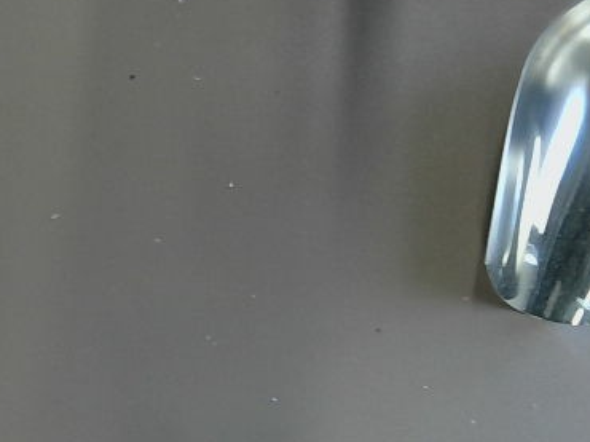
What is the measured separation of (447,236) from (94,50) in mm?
182

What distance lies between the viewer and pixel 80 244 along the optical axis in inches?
13.29

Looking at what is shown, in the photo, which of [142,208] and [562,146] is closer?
[562,146]

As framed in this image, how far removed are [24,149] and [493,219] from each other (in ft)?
0.695

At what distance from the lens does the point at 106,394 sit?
0.329 metres

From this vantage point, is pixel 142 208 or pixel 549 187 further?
pixel 142 208

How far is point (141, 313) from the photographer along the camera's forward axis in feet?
1.089

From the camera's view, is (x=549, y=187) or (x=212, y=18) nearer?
(x=549, y=187)

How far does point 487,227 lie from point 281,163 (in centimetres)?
9.7

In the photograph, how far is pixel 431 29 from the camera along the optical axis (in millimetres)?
337

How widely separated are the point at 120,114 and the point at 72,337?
10.3 centimetres

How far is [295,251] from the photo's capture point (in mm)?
330

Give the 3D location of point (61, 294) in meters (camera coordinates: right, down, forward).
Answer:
(-0.105, 0.033, 0.336)

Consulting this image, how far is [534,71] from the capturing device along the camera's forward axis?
0.976 ft

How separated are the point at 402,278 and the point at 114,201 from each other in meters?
0.134

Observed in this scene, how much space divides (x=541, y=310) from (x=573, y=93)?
0.301 feet

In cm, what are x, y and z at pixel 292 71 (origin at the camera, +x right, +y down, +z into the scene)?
(-0.1, -6.8, 34.0)

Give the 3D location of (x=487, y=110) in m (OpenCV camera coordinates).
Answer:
(0.087, -0.050, 0.331)

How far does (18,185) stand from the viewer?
343 mm

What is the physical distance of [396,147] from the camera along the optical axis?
332mm

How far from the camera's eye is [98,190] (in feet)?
1.115
